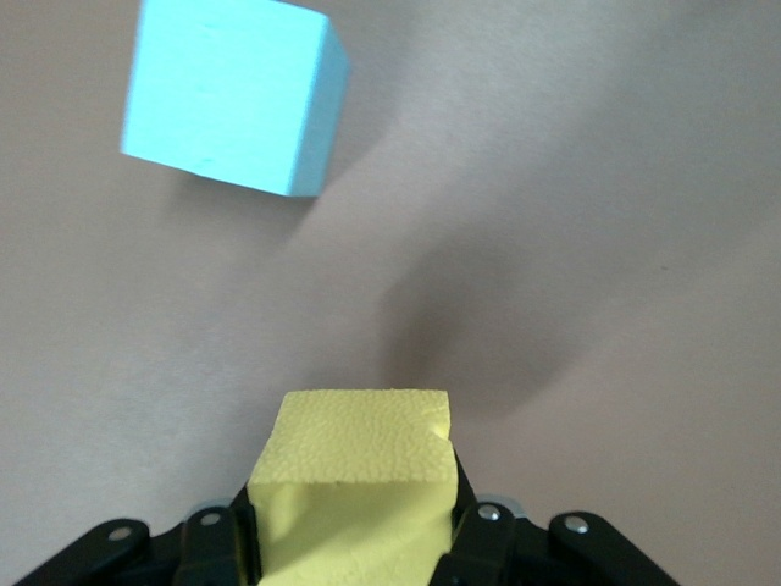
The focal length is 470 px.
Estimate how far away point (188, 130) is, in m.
0.158
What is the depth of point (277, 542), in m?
0.121
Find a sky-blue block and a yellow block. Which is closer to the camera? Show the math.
Sky-blue block: pixel (239, 79), depth ≈ 15.4 cm
Yellow block: pixel (354, 485), depth ≈ 11.7 cm
Depths: 11.7 < 15.4
Answer: yellow block
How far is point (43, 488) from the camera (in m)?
0.256
